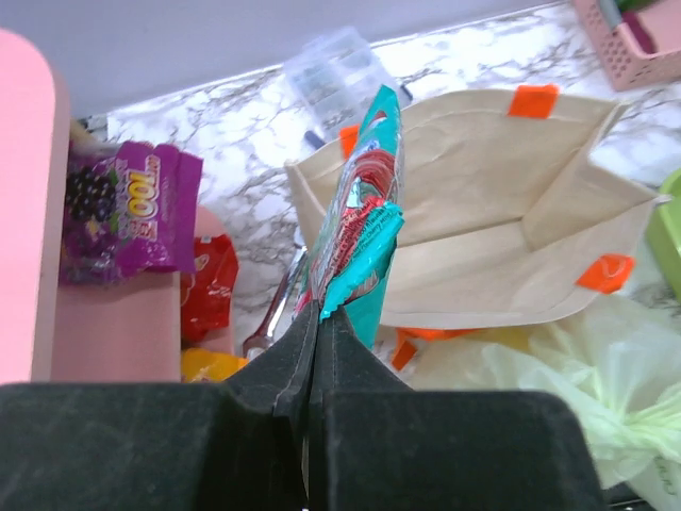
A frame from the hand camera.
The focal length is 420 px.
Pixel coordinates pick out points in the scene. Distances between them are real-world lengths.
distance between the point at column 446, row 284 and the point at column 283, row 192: 28 cm
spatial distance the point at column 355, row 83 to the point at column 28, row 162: 50 cm
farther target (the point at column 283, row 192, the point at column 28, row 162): The point at column 283, row 192
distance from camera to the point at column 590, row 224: 42 cm
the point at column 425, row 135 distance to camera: 44 cm
